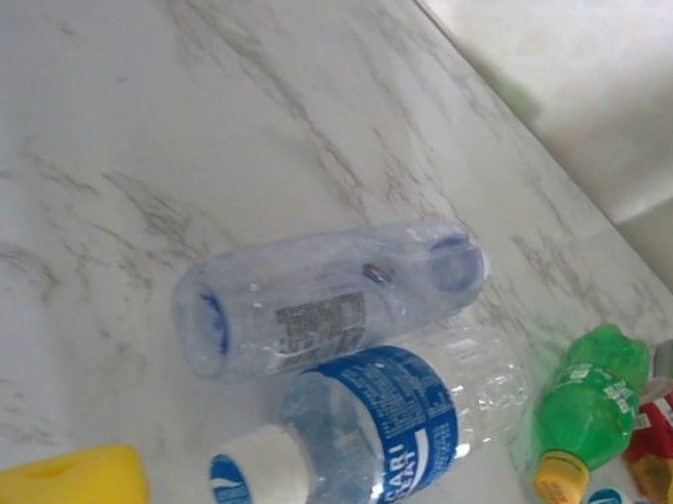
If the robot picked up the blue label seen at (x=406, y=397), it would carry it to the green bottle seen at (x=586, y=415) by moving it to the right in the frame.
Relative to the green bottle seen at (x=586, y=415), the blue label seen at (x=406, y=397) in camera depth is closer.
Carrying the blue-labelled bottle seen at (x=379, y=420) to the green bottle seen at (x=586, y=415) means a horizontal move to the right in the frame.
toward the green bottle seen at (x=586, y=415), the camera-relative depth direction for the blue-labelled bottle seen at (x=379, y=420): farther
